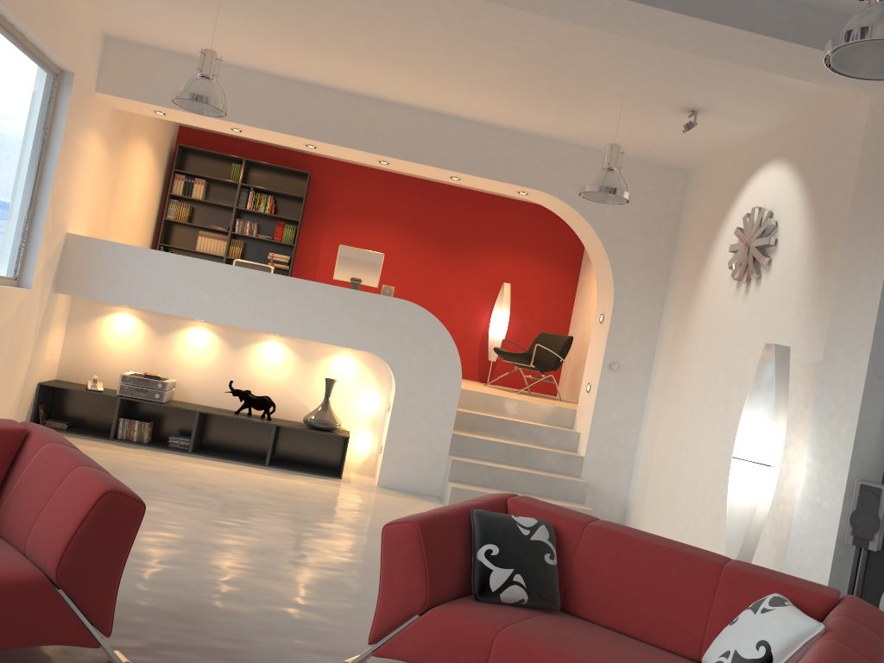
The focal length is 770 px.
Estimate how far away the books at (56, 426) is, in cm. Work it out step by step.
Endpoints: (45, 425), (69, 427)
Real size ≈ 22.1 cm
Apparent size = √((69 - 45)² + (427 - 425)²) = 24 px
Distance from the camera = focal length × real size / apparent size = 770 × 22.1 / 24 = 709.0 cm
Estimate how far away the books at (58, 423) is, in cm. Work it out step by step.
Endpoints: (45, 422), (70, 425)
Real size ≈ 22.7 cm
Apparent size = √((70 - 45)² + (425 - 422)²) = 25 px
Distance from the camera = focal length × real size / apparent size = 770 × 22.7 / 25 = 699.2 cm
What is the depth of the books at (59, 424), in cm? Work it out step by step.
Endpoints: (45, 422), (70, 426)
Real size ≈ 23.0 cm
Apparent size = √((70 - 45)² + (426 - 422)²) = 25 px
Distance from the camera = focal length × real size / apparent size = 770 × 23.0 / 25 = 708.4 cm
